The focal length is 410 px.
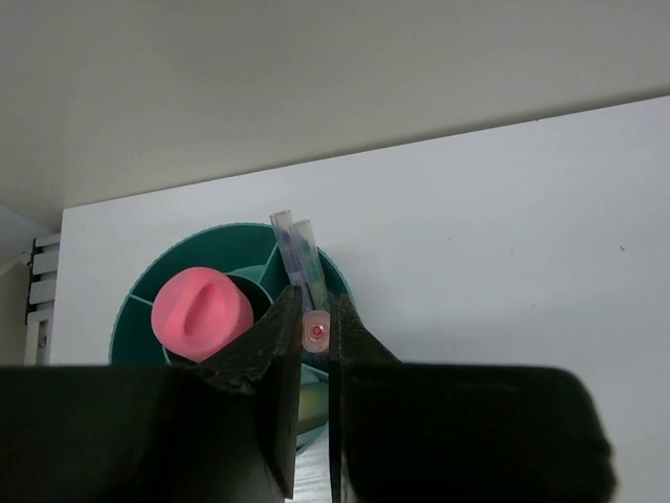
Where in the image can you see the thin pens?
(290, 249)

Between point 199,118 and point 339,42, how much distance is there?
124mm

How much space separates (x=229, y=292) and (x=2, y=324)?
11.82 inches

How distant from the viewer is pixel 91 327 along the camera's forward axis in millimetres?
345

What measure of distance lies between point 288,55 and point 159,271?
17.1cm

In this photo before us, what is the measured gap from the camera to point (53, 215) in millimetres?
398

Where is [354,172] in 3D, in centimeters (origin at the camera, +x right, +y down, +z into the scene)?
(1.8, -7.8, 38.9)

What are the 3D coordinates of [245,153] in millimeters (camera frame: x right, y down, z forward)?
(-81, -91, 370)

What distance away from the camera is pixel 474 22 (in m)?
0.288

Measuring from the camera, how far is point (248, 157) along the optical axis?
0.377m

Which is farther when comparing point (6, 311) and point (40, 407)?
point (6, 311)

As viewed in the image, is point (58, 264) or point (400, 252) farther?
point (58, 264)

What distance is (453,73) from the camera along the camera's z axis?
0.330m

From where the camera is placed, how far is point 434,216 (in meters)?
0.367

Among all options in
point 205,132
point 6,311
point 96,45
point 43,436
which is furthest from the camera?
point 6,311

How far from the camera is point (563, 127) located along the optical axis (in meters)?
0.395

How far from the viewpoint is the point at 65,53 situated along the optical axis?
9.99 inches
